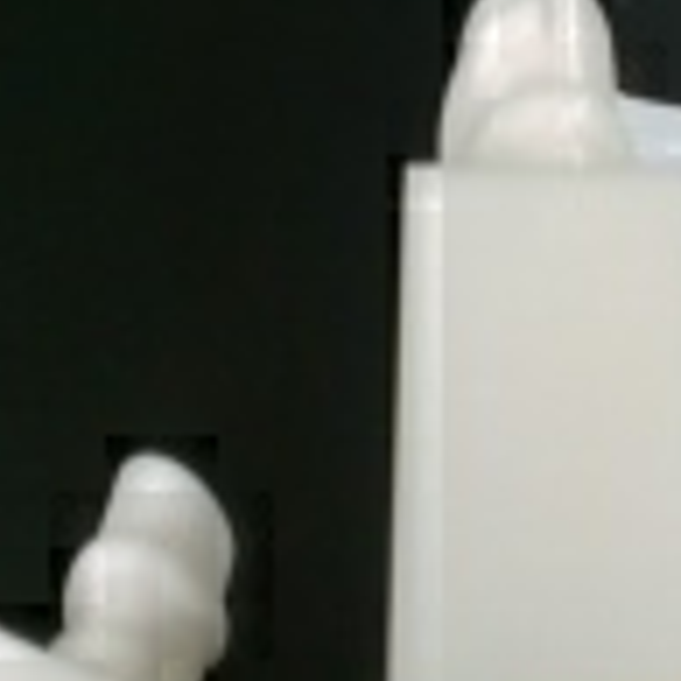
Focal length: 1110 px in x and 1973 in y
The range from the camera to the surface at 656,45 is 25.8cm.
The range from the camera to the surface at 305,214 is 23.8cm.
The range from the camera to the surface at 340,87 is 25.2cm.
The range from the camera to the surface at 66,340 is 22.6cm.
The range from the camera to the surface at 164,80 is 25.2cm.
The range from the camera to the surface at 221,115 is 24.8cm.
